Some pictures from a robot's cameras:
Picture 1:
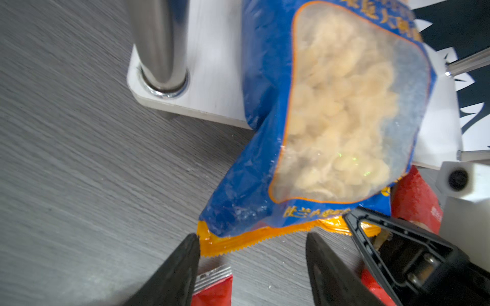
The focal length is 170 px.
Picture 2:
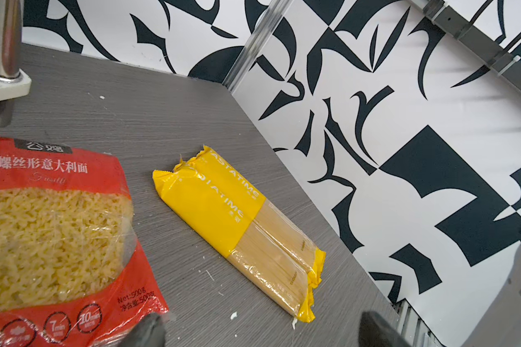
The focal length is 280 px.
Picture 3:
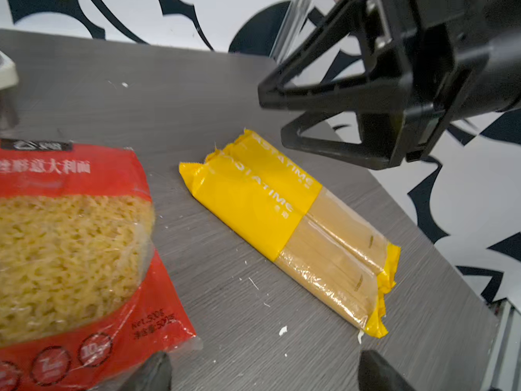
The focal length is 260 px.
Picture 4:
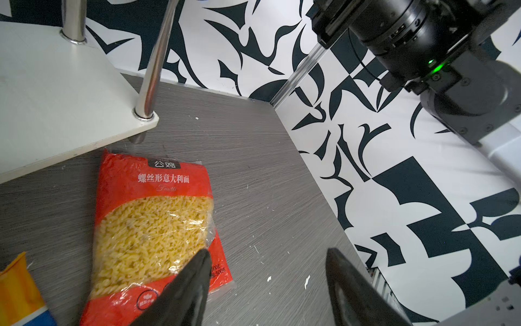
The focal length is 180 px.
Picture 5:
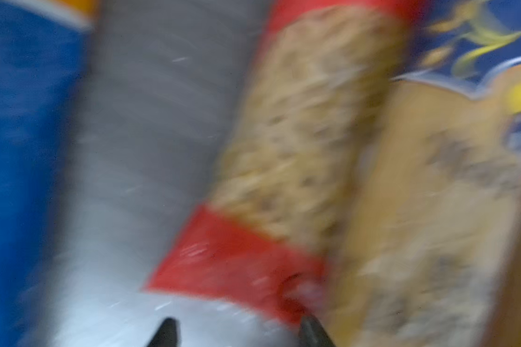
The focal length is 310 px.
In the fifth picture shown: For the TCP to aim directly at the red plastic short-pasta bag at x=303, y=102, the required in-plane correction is 0.9 inches to the right and 1.9 inches up.
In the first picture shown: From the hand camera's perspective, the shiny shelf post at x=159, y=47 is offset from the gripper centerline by 3.6 inches up.
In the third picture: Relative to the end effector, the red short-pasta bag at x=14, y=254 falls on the left.
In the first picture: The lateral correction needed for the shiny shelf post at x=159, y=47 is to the left.
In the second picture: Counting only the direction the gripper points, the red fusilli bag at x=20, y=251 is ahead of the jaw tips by 4.6 inches.
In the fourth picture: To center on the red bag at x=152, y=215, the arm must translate left.
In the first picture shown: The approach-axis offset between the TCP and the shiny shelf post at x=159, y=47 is 1.0 inches.
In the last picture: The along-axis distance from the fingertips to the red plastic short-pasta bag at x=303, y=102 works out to 2.3 inches.
